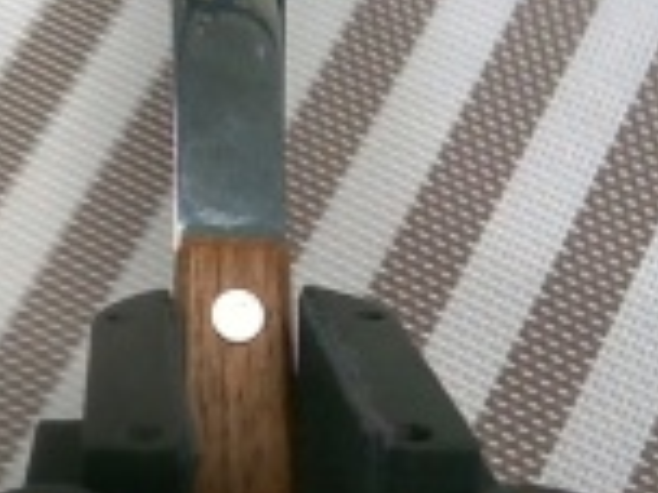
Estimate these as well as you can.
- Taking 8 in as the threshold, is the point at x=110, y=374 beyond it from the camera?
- nope
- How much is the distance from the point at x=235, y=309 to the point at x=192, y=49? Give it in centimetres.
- ~3 cm
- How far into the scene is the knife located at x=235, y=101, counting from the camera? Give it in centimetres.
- ~10 cm
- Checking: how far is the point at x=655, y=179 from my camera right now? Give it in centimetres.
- ~16 cm
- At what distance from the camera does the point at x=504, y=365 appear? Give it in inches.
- ~6 in
